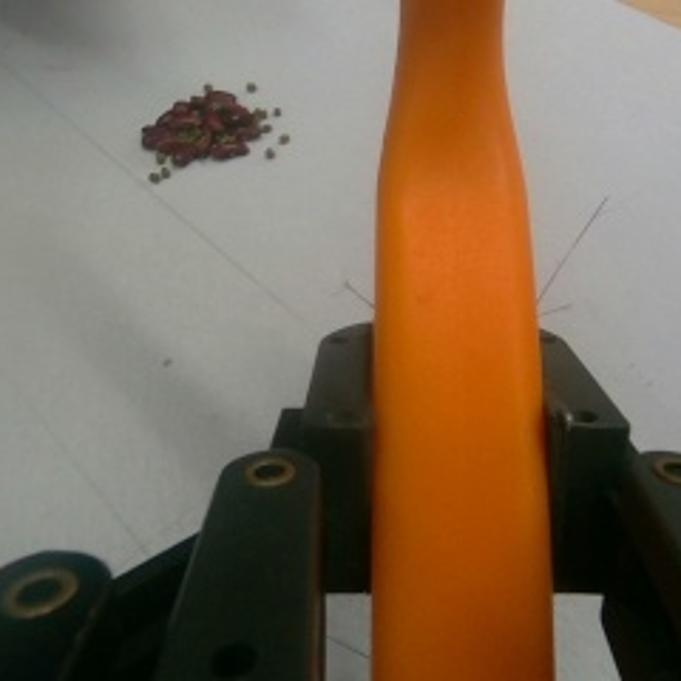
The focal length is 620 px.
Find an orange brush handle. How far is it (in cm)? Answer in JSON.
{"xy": [463, 591], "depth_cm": 7.4}
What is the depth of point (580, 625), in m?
0.181
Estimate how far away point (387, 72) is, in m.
0.328
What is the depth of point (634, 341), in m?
0.236
